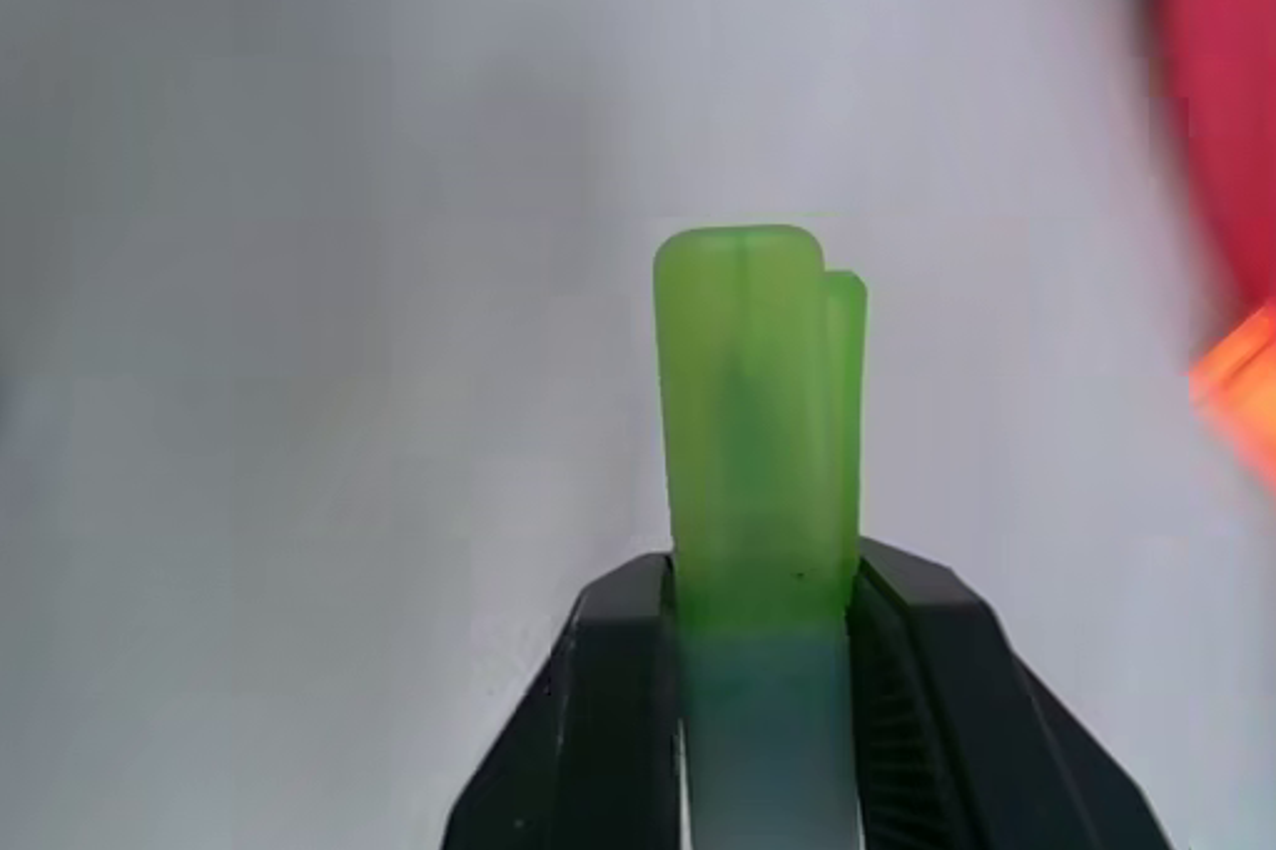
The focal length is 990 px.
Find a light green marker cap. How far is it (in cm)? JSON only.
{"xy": [756, 327], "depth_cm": 8.2}
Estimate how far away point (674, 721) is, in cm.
7.0
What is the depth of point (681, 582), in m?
0.087
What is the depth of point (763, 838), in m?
0.088
